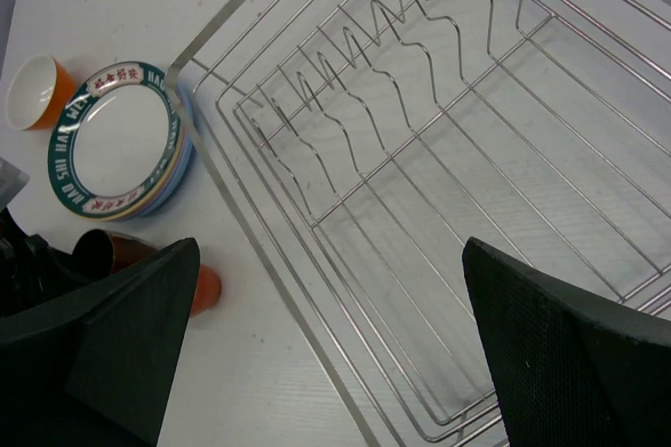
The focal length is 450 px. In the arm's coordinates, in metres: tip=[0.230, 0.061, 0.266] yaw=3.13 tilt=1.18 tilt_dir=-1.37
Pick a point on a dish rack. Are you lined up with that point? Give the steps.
Dish rack: at (430, 101)
Spot straight below the gripper: (472, 270)
Gap right in the picture ~ -0.027 m
Gap up in the picture ~ 0.155 m
Picture right, in the arm's axes = (cos(yaw), sin(yaw)) = (cos(3.13), sin(3.13)) = (-1.000, 0.012)
Picture up, in the arm's axes = (-sin(yaw), cos(yaw)) = (-0.012, -1.000)
Move = gap right * picture right + gap up * picture up = -0.027 * (-1.000, 0.012) + 0.155 * (-0.012, -1.000) = (0.025, -0.155) m
New position = tip + move = (0.230, 0.061) + (0.025, -0.155) = (0.255, -0.094) m
Distance to move = sqrt(0.025**2 + (-0.155)**2) = 0.157 m
Lined up (within 0.02 m)? 0.157 >= 0.02, so no
